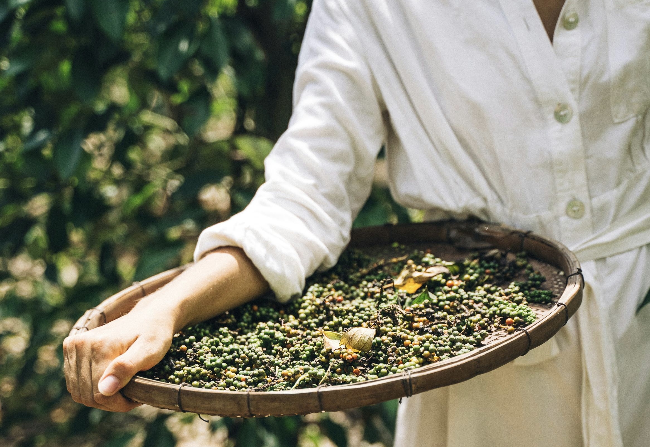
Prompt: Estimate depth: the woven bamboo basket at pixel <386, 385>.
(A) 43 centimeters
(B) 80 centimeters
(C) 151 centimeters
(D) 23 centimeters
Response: B

